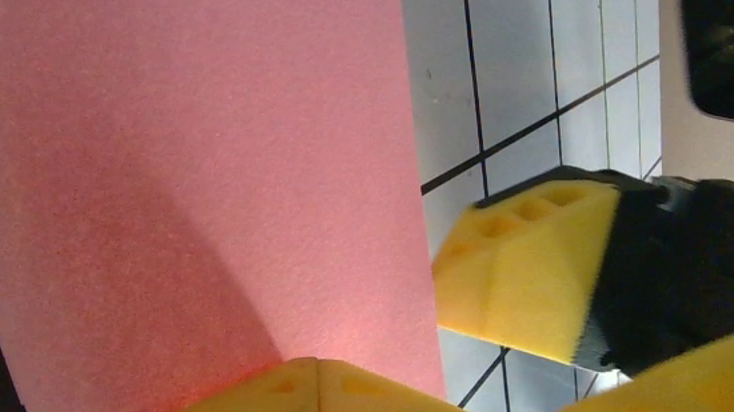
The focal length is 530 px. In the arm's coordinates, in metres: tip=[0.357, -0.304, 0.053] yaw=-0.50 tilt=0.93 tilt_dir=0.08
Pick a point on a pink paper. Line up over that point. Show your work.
Pink paper: at (154, 60)
Where the gripper would land: (175, 340)
Offset right in the picture ≈ -0.006 m
Offset up in the picture ≈ 0.064 m
Picture right, in the arm's axes = (cos(yaw), sin(yaw)) = (cos(-0.50), sin(-0.50)) = (0.878, -0.479)
Picture up, in the arm's axes = (-sin(yaw), cos(yaw)) = (0.479, 0.878)
Move = offset right × picture right + offset up × picture up = -0.006 × (0.878, -0.479) + 0.064 × (0.479, 0.878) = (0.025, 0.059) m
Goal = tip + move = (0.357, -0.304) + (0.025, 0.059) = (0.382, -0.245) m
Distance to move = √(0.025² + 0.059²) = 0.064 m
Lined up already (within 0.02 m)? 0.064 ≥ 0.02, so no
